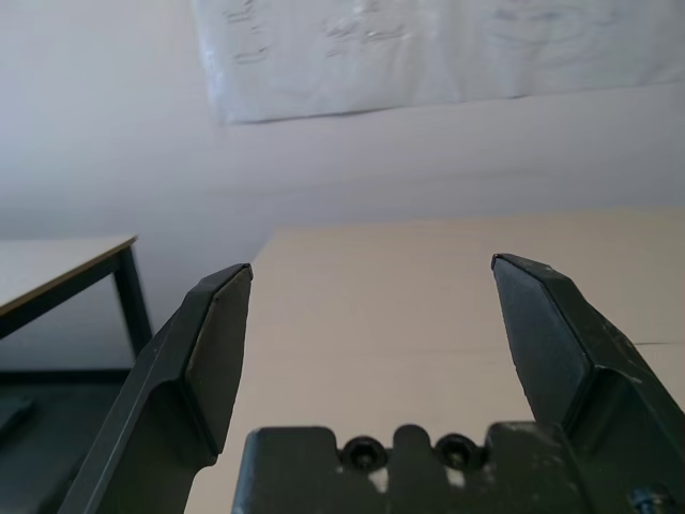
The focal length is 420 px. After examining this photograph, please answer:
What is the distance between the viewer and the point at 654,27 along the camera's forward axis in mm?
1074

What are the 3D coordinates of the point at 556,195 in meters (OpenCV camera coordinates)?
(0.628, -0.187, 1.239)

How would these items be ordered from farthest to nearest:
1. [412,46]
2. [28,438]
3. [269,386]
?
[28,438] → [412,46] → [269,386]

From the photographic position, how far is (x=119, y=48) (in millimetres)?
1255

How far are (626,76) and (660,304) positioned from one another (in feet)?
2.78

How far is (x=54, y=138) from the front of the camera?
4.497 feet

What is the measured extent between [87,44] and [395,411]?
1429 millimetres

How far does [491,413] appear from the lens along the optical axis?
386 mm

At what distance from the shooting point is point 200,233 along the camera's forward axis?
56.38 inches

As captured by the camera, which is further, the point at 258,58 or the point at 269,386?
the point at 258,58

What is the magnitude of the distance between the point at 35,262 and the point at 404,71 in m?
1.03

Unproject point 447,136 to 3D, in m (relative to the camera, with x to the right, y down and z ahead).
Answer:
(0.304, -0.354, 1.220)

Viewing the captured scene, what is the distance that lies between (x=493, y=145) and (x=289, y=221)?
661mm

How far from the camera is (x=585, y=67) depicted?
1.12 m

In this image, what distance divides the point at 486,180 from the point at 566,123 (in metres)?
0.26

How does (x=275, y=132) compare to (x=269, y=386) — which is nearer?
(x=269, y=386)

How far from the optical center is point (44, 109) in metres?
1.34

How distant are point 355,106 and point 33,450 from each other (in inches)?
64.78

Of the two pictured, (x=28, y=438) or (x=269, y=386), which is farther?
(x=28, y=438)

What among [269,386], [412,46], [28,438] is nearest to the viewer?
[269,386]

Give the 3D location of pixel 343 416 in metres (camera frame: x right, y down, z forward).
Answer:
(0.000, 0.149, 0.401)

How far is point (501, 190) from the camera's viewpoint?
125.1 cm

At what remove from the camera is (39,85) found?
131.8 cm
